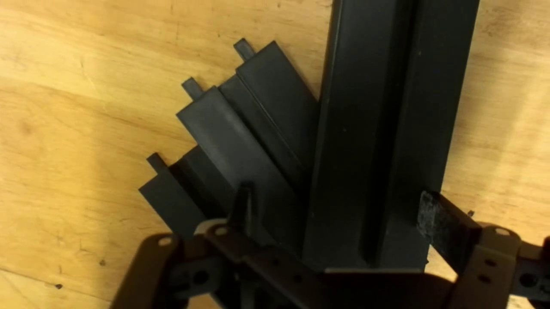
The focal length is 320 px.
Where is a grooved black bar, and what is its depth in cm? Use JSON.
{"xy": [209, 117], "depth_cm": 17.6}
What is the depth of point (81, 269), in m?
0.237
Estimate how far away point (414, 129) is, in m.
0.153
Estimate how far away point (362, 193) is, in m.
0.165
